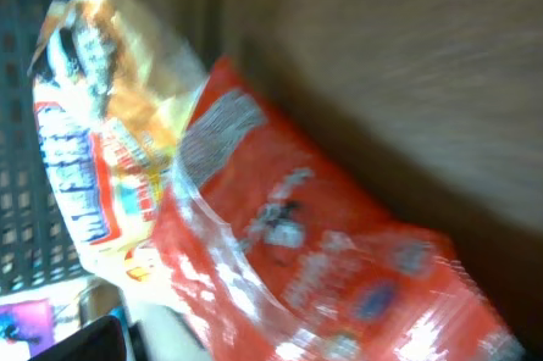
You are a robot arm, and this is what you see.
the red pack lateral offset from jaws: right: 1.4 cm
fingertips to the red pack along approach axis: 0.6 cm
